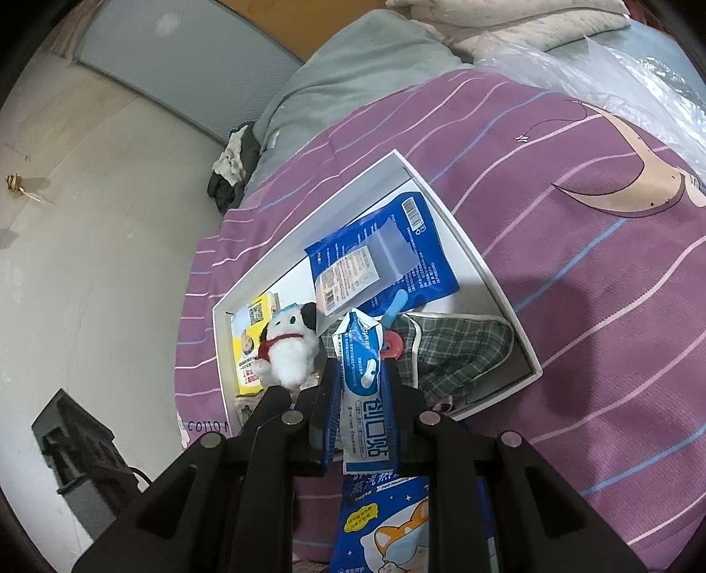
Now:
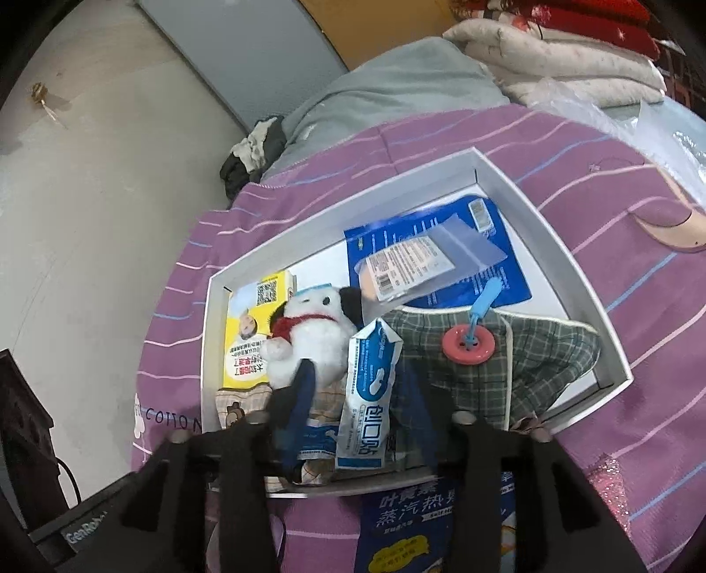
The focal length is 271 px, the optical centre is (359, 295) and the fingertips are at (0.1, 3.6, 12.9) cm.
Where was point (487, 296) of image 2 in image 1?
[395, 304]
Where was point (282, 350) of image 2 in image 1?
[263, 368]
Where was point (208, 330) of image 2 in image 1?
[219, 351]
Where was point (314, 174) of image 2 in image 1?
[279, 193]
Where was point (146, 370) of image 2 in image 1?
[181, 391]
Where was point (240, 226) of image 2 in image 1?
[228, 256]
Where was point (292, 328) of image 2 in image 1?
[269, 349]
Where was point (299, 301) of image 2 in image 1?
[274, 324]
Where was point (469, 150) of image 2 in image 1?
[391, 153]
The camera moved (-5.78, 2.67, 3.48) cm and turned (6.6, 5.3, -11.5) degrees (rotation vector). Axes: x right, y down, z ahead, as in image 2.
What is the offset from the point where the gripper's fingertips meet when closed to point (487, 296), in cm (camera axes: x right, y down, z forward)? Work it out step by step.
Same point in image 1: (395, 304)
Lens distortion: too large to triangulate
Depth ≈ 11.6 cm
Right of the camera ≈ 5.9 cm
Down from the camera ≈ 0.0 cm
Offset = (right, down, depth) - fingertips = (5.9, 0.0, 11.6) - (0.1, 3.6, 12.9) = (5.8, -3.6, -1.3) cm
If I closed now, would that point be between the fingertips? no
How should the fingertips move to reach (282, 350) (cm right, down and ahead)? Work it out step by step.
Same point in image 1: (263, 368)
Lens distortion: too large to triangulate
Depth ≈ 14.2 cm
Right of the camera ≈ -4.2 cm
Down from the camera ≈ 3.0 cm
Offset = (right, down, depth) - fingertips = (-4.2, 3.0, 14.2) - (0.1, 3.6, 12.9) = (-4.3, -0.6, 1.3) cm
If I closed now, would that point be between the fingertips? maybe
